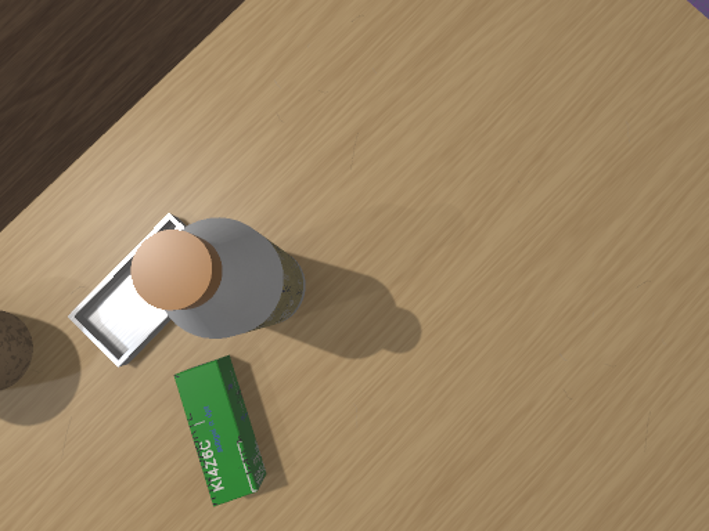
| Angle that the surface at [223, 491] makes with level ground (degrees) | 0 |
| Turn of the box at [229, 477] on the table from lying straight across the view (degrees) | 71 |
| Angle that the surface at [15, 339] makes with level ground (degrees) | 84 |
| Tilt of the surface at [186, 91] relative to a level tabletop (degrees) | 0 |
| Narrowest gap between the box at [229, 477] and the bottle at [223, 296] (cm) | 3 |
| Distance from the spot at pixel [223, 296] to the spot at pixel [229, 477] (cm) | 17 |
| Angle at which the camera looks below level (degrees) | 85 |
